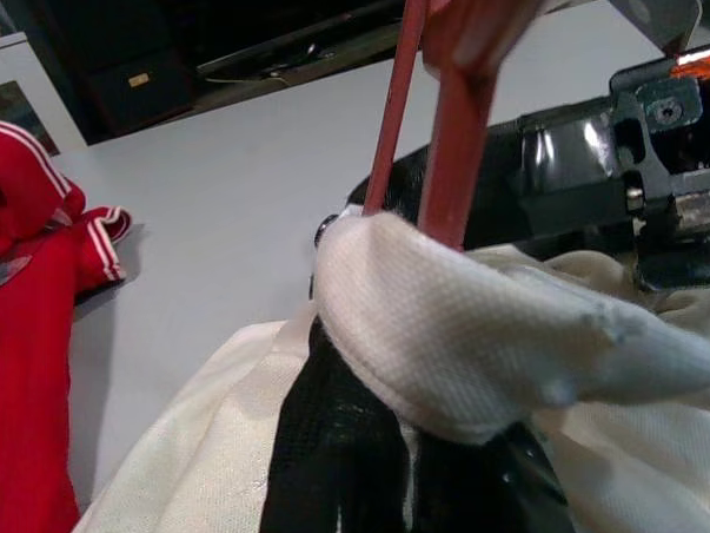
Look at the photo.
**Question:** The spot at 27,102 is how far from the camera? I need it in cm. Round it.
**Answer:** 100 centimeters.

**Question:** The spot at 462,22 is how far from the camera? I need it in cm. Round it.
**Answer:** 7 centimeters.

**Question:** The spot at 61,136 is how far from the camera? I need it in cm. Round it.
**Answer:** 105 centimeters.

